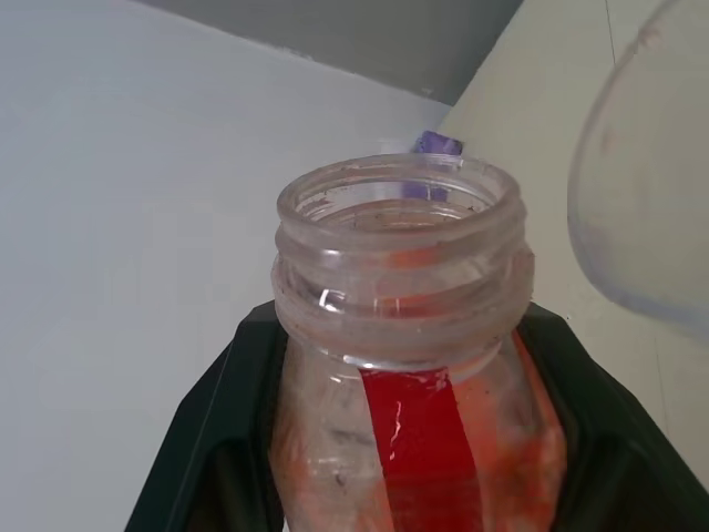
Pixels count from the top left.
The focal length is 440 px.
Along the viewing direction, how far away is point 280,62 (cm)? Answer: 79.5cm
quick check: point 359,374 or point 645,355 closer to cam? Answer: point 359,374
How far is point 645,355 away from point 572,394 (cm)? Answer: 24.9cm
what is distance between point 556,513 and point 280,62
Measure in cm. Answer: 85.2cm
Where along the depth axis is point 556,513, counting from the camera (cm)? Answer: 6.5cm
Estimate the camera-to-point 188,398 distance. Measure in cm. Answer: 6.5cm
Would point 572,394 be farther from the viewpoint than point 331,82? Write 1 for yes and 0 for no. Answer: 0
